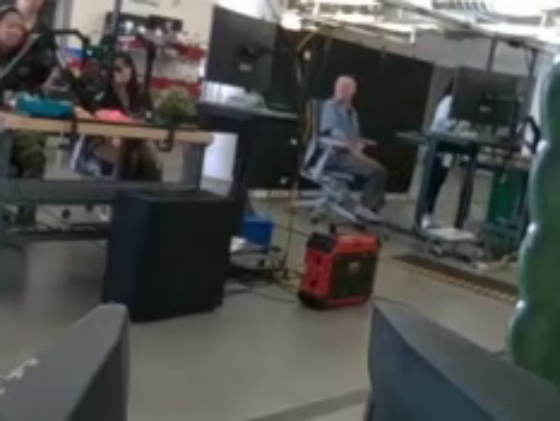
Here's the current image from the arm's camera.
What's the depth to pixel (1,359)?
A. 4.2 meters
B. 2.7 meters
B

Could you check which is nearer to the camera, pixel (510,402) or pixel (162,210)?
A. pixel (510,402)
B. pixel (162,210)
A

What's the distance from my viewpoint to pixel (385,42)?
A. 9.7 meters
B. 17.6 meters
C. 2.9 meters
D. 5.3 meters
D

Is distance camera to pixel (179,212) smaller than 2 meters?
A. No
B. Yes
A

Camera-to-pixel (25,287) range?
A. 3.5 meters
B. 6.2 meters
A

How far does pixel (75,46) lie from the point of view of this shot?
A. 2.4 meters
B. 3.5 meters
B

